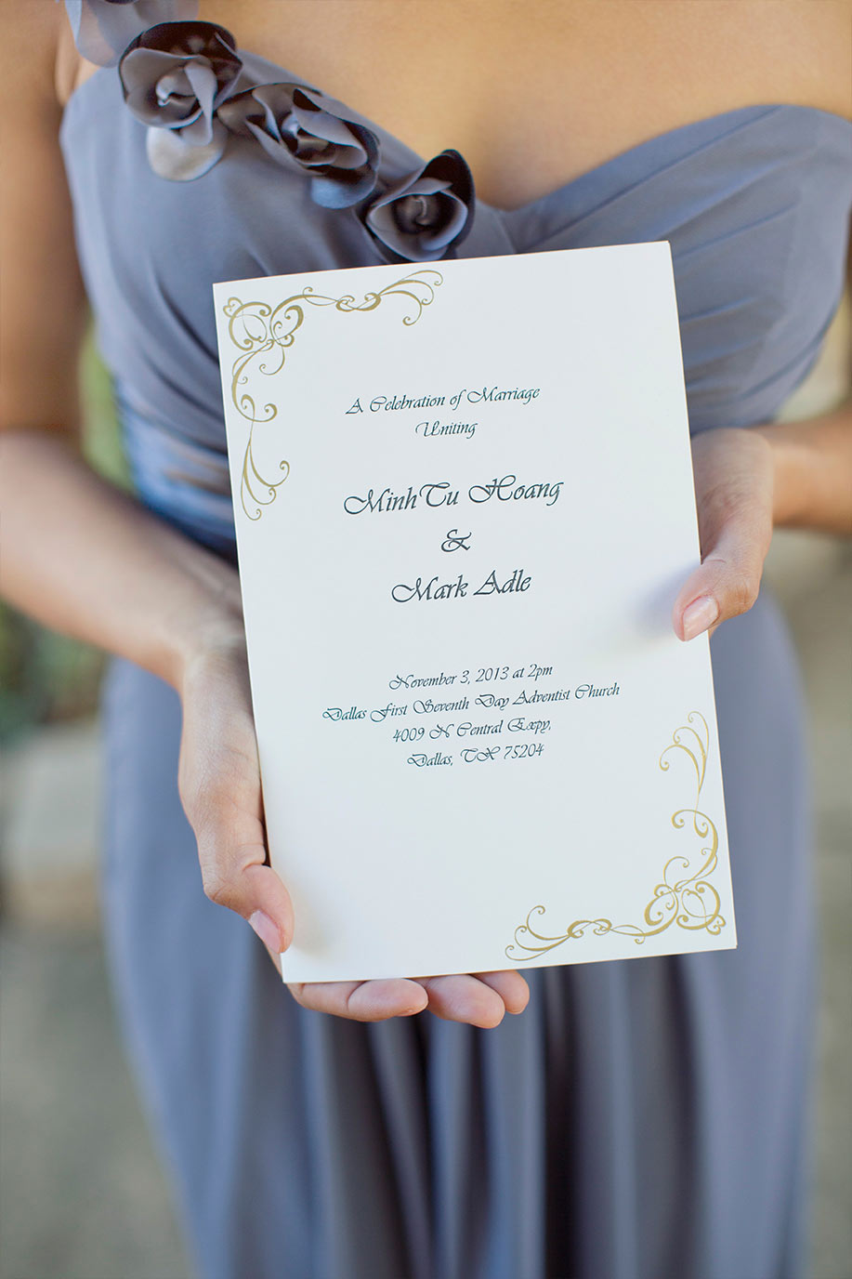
The fabric rosette flower at (180, 94) sits 43 centimeters from the camera.
The picture puts point (387, 317) at a depth of 42 centimeters.
From where the picture was taken, the wedding program card at (475, 612) is about 43 centimeters away.
The estimated depth of point (537, 473) from the camera is 42 centimeters.
